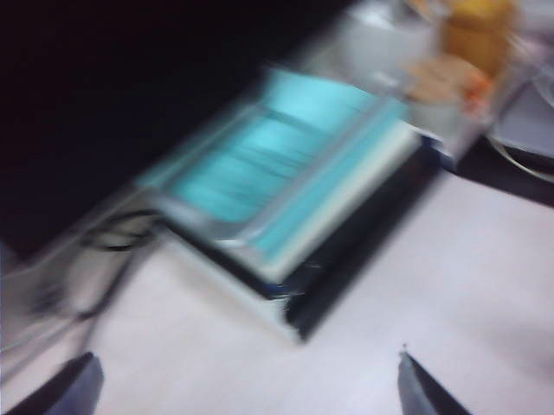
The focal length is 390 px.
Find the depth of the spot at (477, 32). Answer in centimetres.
Depth: 49.6 cm.
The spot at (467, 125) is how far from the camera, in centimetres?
Maybe 51.5 cm.
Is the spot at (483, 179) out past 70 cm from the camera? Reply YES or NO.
NO
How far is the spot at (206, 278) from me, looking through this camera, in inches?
It's about 17.4 in away.
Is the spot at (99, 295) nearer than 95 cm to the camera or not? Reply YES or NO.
YES
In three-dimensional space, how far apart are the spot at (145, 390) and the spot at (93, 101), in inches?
10.4 in or so.
